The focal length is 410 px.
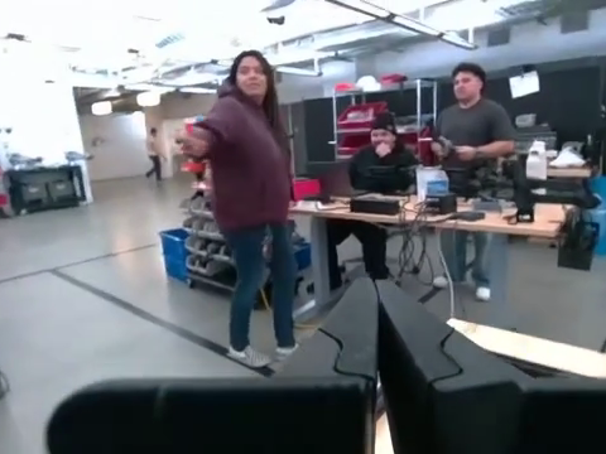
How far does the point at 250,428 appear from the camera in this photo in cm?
3.6

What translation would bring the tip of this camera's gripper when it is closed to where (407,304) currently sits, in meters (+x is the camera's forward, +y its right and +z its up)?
(-0.023, 0.003, 0.004)

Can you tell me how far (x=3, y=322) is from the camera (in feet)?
9.622

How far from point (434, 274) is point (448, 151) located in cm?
110.4

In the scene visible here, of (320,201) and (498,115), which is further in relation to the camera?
(320,201)

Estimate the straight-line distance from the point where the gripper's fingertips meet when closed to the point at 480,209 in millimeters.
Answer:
1990

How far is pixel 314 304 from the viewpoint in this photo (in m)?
2.868

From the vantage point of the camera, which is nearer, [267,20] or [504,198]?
[504,198]

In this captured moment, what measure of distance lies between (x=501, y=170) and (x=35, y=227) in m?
5.567

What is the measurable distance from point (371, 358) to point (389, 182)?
2664mm

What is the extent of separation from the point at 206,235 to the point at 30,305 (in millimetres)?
1389

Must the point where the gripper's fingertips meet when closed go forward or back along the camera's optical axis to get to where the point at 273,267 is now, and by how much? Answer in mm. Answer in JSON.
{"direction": "forward", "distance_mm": 2052}

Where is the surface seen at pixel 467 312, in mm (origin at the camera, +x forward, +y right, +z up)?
(2443, 1020, -527)

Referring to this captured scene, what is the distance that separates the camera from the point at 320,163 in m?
2.780

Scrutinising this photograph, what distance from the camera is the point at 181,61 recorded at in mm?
4971

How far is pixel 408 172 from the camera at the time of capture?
2.557 meters

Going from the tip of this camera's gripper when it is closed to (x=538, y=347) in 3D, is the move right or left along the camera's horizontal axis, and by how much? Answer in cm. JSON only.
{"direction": "right", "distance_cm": 33.7}

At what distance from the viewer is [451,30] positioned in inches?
171.57

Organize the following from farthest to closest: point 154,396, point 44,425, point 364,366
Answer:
point 44,425 → point 364,366 → point 154,396

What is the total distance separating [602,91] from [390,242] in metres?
2.363

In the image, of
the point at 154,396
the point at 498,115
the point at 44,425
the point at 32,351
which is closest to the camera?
the point at 154,396

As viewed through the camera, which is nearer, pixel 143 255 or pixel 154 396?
pixel 154 396

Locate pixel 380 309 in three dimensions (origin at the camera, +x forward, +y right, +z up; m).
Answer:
(0.085, 0.016, -0.017)

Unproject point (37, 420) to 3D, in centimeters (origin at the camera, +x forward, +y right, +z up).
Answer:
(190.7, -118.0, -86.5)

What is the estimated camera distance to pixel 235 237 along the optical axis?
195.4 centimetres

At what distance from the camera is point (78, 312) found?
302.0 cm

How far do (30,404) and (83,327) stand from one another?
31.21 inches
